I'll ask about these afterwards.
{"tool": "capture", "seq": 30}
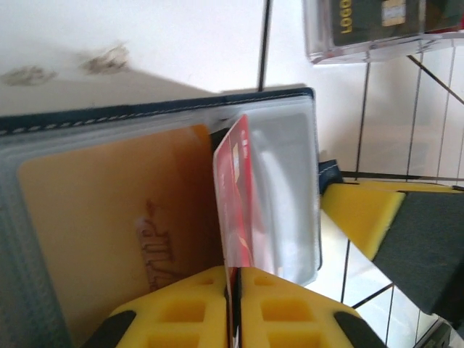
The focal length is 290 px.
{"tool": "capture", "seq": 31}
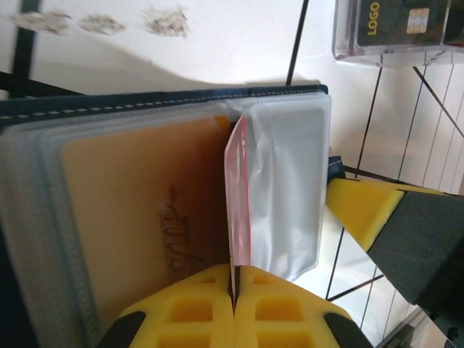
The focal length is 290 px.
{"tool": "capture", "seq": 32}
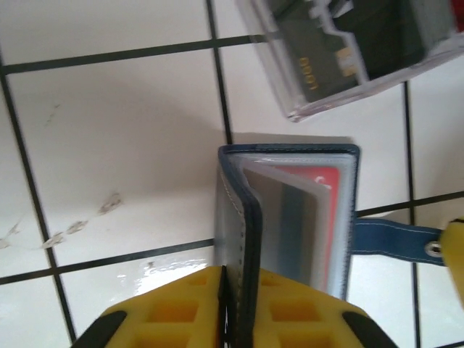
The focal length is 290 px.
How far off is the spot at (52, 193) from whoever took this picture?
14.1 cm
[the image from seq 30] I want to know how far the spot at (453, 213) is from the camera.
12.3 cm
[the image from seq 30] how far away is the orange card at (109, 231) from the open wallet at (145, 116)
3.5 cm
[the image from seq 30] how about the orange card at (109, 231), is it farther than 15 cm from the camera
no
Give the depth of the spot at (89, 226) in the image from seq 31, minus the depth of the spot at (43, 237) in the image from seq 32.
-7.0 cm
